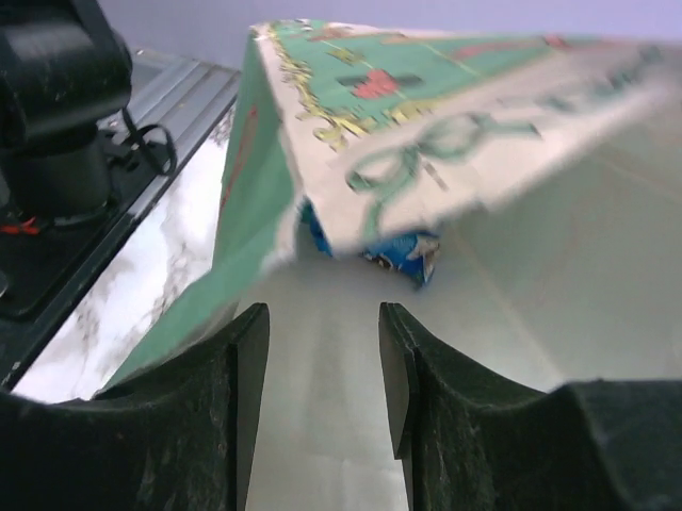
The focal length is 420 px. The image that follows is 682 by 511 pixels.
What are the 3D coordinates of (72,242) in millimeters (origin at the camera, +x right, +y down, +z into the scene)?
(-185, -10, 285)

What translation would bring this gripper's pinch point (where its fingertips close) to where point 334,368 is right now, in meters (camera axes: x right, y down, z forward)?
(0.001, 0.052, 0.115)

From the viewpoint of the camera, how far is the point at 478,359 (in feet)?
0.93

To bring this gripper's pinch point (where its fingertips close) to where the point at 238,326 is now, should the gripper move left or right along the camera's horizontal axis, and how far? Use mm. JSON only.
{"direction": "left", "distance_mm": 22}

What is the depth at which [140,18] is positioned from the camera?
48.9cm

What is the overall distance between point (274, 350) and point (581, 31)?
438mm

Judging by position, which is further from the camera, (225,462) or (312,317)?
(312,317)

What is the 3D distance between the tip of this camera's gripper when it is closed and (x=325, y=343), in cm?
13.2

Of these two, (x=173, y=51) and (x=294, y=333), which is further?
(x=173, y=51)

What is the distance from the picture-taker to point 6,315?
241 mm

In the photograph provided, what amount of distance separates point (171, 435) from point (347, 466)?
18.8 cm

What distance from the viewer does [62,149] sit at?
0.837ft

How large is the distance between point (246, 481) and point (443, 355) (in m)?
0.06

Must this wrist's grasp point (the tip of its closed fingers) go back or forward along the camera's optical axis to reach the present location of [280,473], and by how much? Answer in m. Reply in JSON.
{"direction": "forward", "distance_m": 0.067}

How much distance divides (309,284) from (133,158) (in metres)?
0.20

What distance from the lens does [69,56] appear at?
216 mm

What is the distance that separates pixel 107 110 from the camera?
24.6cm

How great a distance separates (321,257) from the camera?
32.7cm

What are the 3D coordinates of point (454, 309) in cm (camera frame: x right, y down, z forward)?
(8.2, 3.8, 31.0)

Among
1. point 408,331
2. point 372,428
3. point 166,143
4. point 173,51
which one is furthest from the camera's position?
point 173,51

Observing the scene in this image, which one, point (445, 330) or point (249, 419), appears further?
point (445, 330)

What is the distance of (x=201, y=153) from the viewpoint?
38.9cm

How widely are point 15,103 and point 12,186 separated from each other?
0.09 meters

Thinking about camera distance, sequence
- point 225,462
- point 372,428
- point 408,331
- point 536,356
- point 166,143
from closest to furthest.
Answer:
point 225,462
point 408,331
point 372,428
point 536,356
point 166,143

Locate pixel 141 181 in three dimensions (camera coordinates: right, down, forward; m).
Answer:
(-0.165, -0.062, 0.342)

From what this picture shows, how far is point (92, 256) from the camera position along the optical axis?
0.29 meters

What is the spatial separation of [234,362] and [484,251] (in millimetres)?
278
